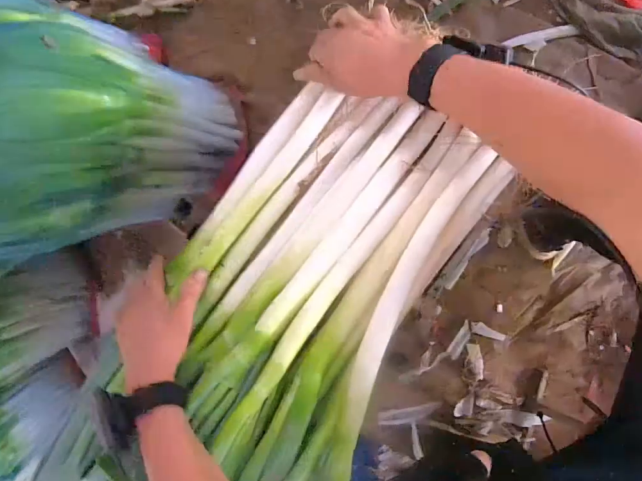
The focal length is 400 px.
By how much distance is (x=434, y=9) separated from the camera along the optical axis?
0.696 m

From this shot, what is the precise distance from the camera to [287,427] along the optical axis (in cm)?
37.3

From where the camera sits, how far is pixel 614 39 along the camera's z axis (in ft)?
1.819

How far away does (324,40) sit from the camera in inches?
15.45

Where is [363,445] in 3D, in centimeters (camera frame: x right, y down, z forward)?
(8.2, 44.5, 77.3)

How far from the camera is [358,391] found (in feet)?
1.194

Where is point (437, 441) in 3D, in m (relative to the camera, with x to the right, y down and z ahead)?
(0.230, 0.415, 0.712)

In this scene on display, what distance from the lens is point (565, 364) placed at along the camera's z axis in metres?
0.660

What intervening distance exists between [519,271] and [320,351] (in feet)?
1.608

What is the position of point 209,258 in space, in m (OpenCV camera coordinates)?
(-0.123, 0.018, 0.420)

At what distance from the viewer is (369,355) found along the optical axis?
364 millimetres

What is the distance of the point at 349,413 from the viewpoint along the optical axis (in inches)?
14.31

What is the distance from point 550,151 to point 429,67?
0.409 feet

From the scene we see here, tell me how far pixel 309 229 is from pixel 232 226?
0.086 metres

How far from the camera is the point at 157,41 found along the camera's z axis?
839 millimetres
